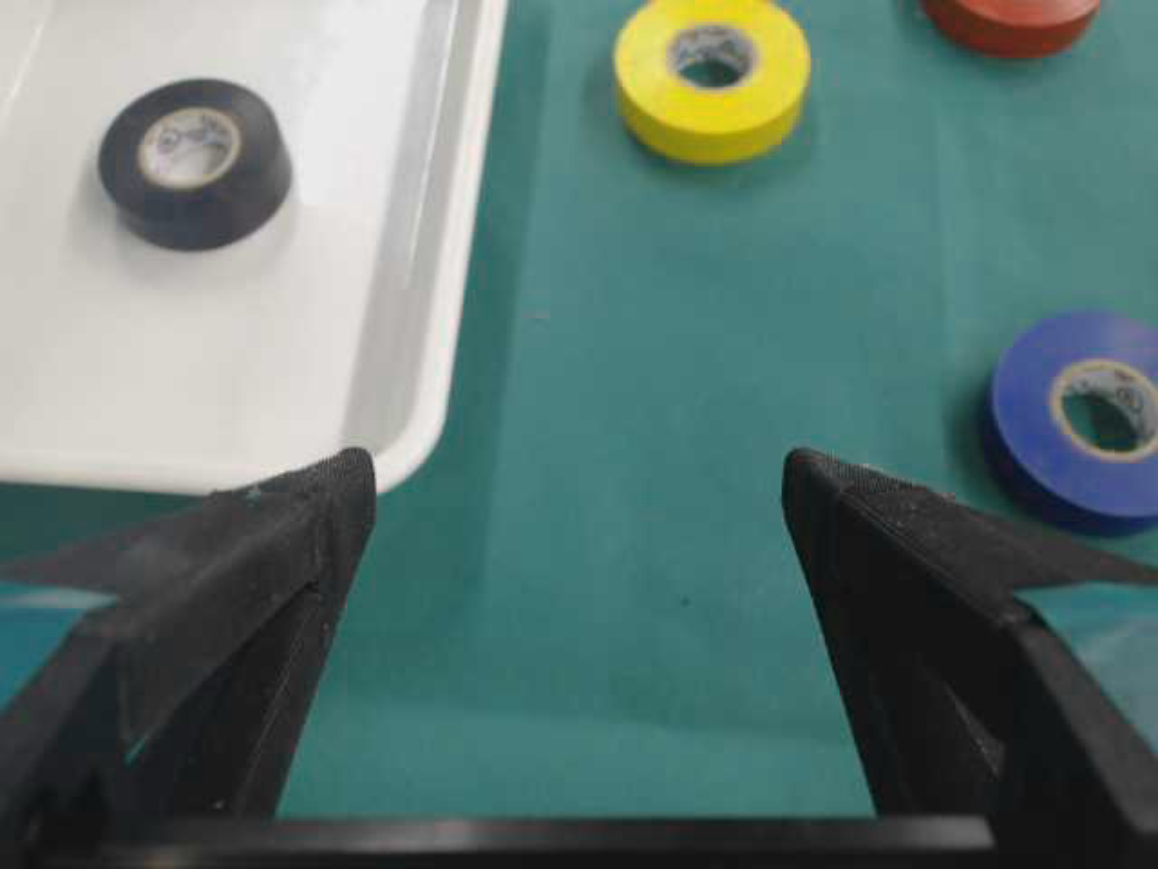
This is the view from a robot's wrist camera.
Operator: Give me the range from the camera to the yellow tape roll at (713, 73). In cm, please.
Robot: 46 centimeters
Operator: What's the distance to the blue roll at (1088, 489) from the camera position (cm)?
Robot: 36 centimeters
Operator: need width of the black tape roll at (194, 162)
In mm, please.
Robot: 64 millimeters
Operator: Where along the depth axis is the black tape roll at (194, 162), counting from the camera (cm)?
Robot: 44 centimeters
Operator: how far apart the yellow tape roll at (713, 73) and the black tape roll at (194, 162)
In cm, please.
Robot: 21 centimeters
